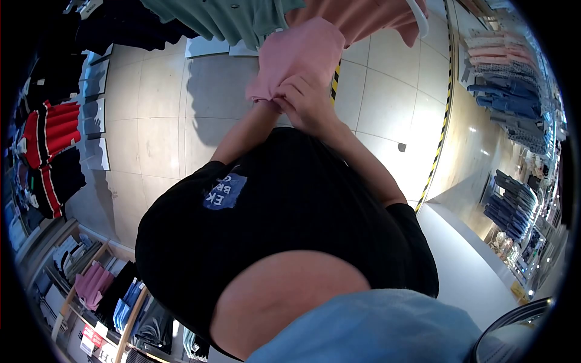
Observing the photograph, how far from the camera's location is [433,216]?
1.12 meters

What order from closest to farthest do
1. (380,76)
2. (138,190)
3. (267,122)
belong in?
(267,122) → (380,76) → (138,190)

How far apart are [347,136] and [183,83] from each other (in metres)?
1.44

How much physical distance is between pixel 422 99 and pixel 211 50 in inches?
75.72

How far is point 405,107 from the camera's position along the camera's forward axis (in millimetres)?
1327

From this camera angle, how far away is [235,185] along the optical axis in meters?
0.25

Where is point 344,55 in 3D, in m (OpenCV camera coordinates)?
(0.444, -1.031, 1.181)

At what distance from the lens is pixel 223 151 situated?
371 mm

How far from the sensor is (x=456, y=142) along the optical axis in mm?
1373

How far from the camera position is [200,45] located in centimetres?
100.9

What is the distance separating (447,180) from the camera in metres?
1.49

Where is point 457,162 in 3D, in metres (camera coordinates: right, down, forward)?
(1.921, -0.246, 1.450)

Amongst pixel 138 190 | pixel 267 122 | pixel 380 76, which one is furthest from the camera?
pixel 138 190

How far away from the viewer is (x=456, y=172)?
58.35 inches

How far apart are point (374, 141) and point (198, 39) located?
65.36 inches

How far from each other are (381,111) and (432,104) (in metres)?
0.78

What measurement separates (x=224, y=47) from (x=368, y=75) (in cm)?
116.3

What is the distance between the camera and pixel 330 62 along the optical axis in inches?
14.04

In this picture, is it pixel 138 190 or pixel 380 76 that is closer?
pixel 380 76

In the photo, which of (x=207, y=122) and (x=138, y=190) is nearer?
(x=207, y=122)

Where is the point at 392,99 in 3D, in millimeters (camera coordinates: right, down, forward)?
(890, -725, 1297)

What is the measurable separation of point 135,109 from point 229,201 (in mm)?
1706
